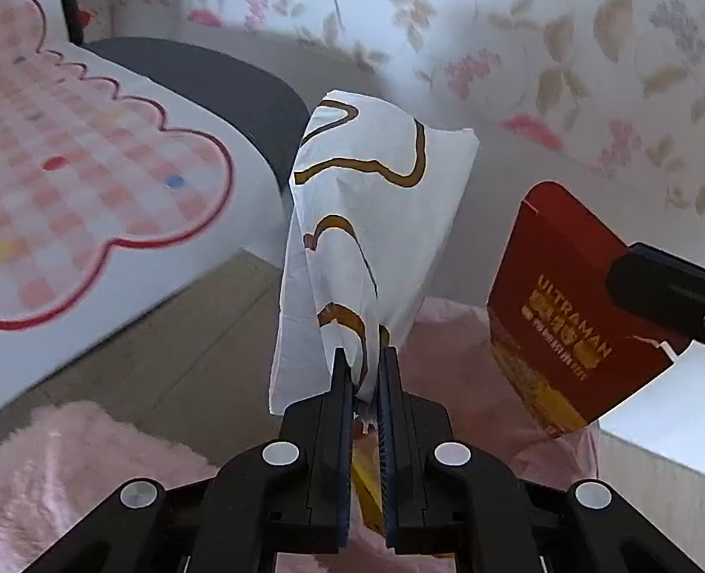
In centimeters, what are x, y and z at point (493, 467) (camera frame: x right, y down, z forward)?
(2.5, 3.3, 7.6)

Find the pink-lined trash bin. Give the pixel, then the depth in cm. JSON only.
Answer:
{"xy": [462, 339], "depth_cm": 45.9}

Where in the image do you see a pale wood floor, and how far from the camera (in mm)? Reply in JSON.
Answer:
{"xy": [181, 339], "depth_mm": 715}

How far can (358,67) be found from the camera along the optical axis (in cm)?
52.6

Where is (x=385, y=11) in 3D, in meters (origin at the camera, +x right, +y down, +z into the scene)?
(0.037, -0.319, 0.463)

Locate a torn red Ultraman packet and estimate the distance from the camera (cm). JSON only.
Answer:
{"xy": [554, 294], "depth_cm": 15.5}

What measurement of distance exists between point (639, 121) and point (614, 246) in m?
0.385

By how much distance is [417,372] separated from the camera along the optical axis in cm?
48.8

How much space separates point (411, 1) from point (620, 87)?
0.830 feet

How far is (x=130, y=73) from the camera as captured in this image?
1.010ft

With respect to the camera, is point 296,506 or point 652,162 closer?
point 296,506

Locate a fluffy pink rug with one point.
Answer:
(76, 457)

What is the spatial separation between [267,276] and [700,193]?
0.710 meters

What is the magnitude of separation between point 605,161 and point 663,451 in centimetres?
57.8

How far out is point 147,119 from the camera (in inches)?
10.15

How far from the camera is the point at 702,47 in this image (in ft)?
1.032

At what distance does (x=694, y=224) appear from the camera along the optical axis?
42.8cm

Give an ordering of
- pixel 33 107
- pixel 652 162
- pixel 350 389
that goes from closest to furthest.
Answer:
pixel 350 389
pixel 33 107
pixel 652 162

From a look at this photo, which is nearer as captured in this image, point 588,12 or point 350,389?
point 350,389

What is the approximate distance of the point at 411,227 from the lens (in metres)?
0.153

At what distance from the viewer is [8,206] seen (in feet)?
0.620
